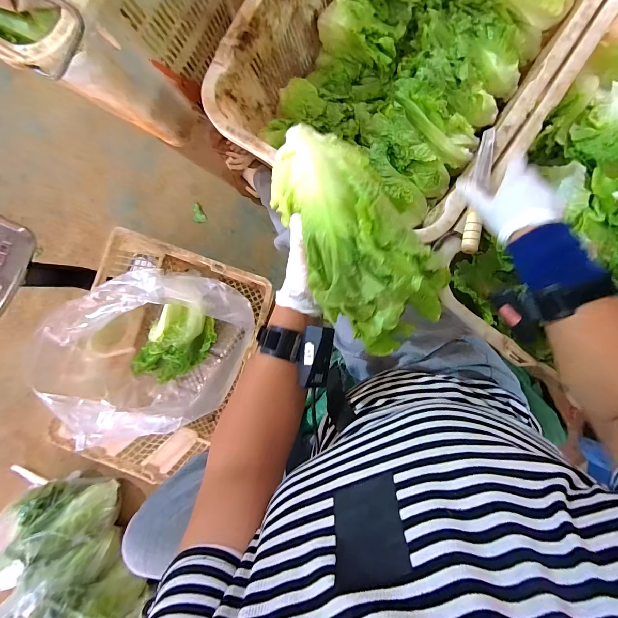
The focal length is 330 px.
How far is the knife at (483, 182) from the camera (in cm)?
51.3
